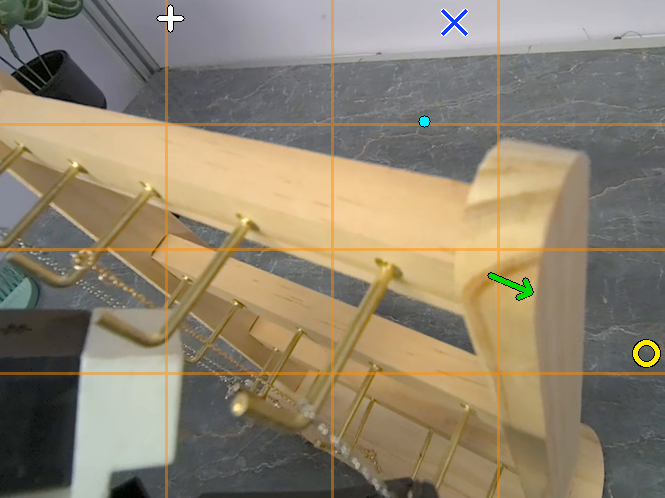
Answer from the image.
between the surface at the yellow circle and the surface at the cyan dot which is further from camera surface at the cyan dot
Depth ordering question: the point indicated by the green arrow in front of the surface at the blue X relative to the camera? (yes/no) yes
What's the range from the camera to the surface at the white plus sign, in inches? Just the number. 30.0
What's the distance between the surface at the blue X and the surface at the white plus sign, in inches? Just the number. 17.9
